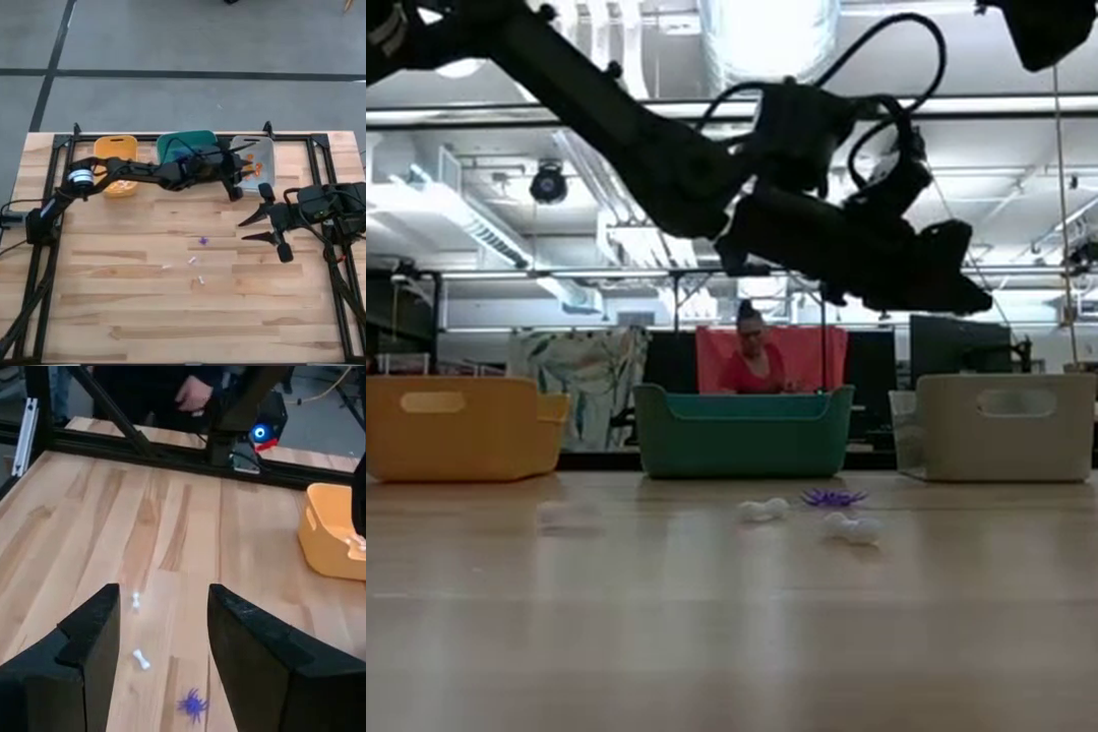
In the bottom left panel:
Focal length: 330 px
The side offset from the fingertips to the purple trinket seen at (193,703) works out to 4.4 centimetres to the right.
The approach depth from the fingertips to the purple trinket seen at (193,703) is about 16.1 centimetres.
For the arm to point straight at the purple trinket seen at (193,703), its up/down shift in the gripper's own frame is 21.1 centimetres down.
